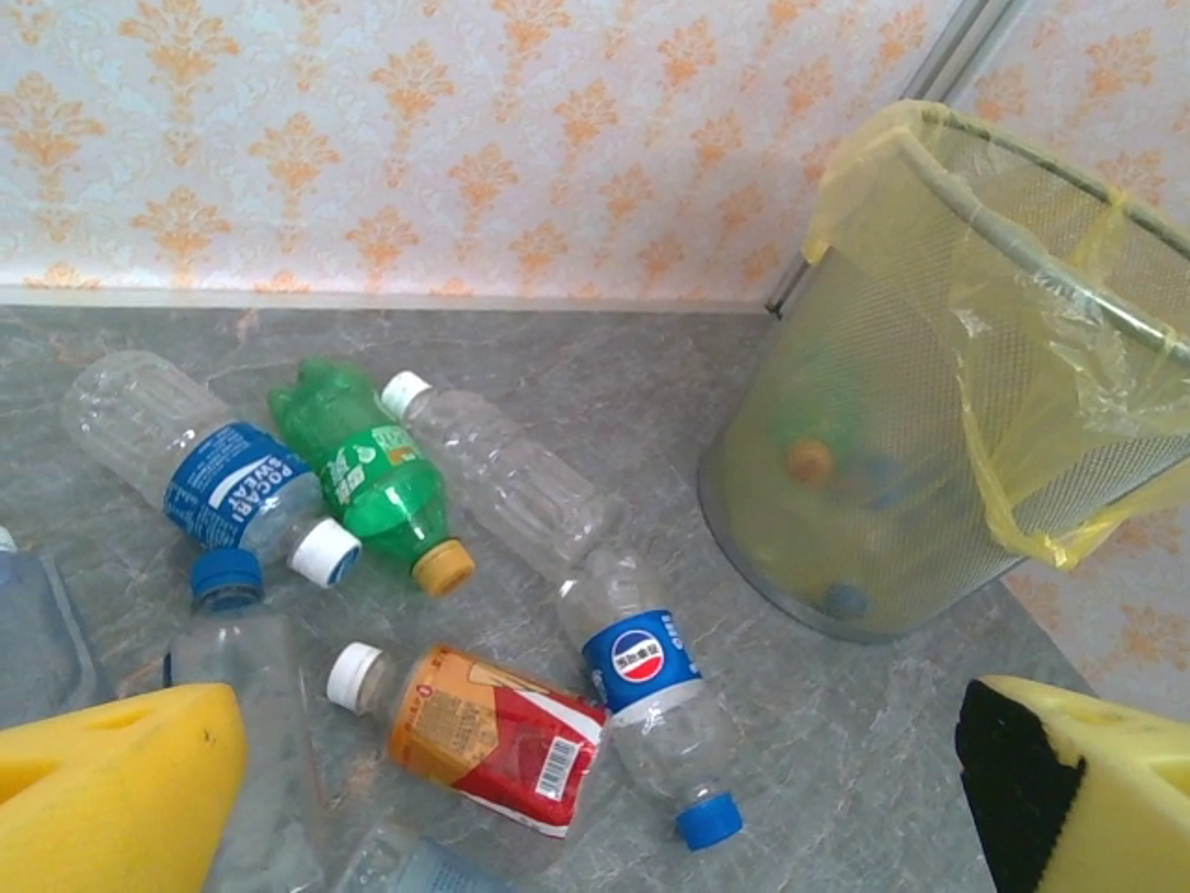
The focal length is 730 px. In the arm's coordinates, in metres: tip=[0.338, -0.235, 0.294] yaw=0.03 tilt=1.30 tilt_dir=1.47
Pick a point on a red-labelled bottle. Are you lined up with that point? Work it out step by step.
Red-labelled bottle: pixel (493, 735)
Spot straight below the gripper: below the image
Offset right in the image ≈ 0.045 m
Offset up in the image ≈ 0.104 m
Image right, in the arm's axes = (cos(yaw), sin(yaw)) = (cos(0.03), sin(0.03)) = (1.000, 0.030)
Image up, in the arm's axes = (-sin(yaw), cos(yaw)) = (-0.030, 1.000)
Move = offset right × image right + offset up × image up = 0.045 × (1.000, 0.030) + 0.104 × (-0.030, 1.000) = (0.042, 0.105) m
Goal = tip + move = (0.338, -0.235) + (0.042, 0.105) = (0.380, -0.130) m
Length of the move = √(0.042² + 0.105²) = 0.113 m
Lined up (within 0.02 m)? 0.113 ≥ 0.02, so no
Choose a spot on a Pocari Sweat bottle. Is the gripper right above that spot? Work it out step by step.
Pocari Sweat bottle: pixel (233, 488)
Spot straight below the gripper: below the image
Offset right in the image ≈ -0.097 m
Offset up in the image ≈ 0.200 m
Image right, in the arm's axes = (cos(yaw), sin(yaw)) = (cos(0.03), sin(0.03)) = (1.000, 0.030)
Image up, in the arm's axes = (-sin(yaw), cos(yaw)) = (-0.030, 1.000)
Move = offset right × image right + offset up × image up = -0.097 × (1.000, 0.030) + 0.200 × (-0.030, 1.000) = (-0.103, 0.197) m
Goal = tip + move = (0.338, -0.235) + (-0.103, 0.197) = (0.235, -0.038) m
Length of the move = √((-0.103)² + 0.197²) = 0.222 m
Lined up (within 0.02 m)? 0.222 ≥ 0.02, so no
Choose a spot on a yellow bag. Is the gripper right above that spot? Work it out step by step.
Yellow bag: pixel (1079, 428)
Spot straight below the gripper: below the image
Offset right in the image ≈ 0.256 m
Offset up in the image ≈ 0.205 m
Image right, in the arm's axes = (cos(yaw), sin(yaw)) = (cos(0.03), sin(0.03)) = (1.000, 0.030)
Image up, in the arm's axes = (-sin(yaw), cos(yaw)) = (-0.030, 1.000)
Move = offset right × image right + offset up × image up = 0.256 × (1.000, 0.030) + 0.205 × (-0.030, 1.000) = (0.250, 0.213) m
Goal = tip + move = (0.338, -0.235) + (0.250, 0.213) = (0.588, -0.022) m
Length of the move = √(0.250² + 0.213²) = 0.328 m
Lined up (within 0.02 m)? 0.328 ≥ 0.02, so no
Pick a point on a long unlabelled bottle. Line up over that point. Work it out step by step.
Long unlabelled bottle: pixel (502, 480)
Spot straight below the gripper: below the image
Offset right in the image ≈ 0.036 m
Offset up in the image ≈ 0.260 m
Image right, in the arm's axes = (cos(yaw), sin(yaw)) = (cos(0.03), sin(0.03)) = (1.000, 0.030)
Image up, in the arm's axes = (-sin(yaw), cos(yaw)) = (-0.030, 1.000)
Move = offset right × image right + offset up × image up = 0.036 × (1.000, 0.030) + 0.260 × (-0.030, 1.000) = (0.028, 0.261) m
Goal = tip + move = (0.338, -0.235) + (0.028, 0.261) = (0.366, 0.026) m
Length of the move = √(0.028² + 0.261²) = 0.262 m
Lined up before the move (within 0.02 m)? 0.262 ≥ 0.02, so no
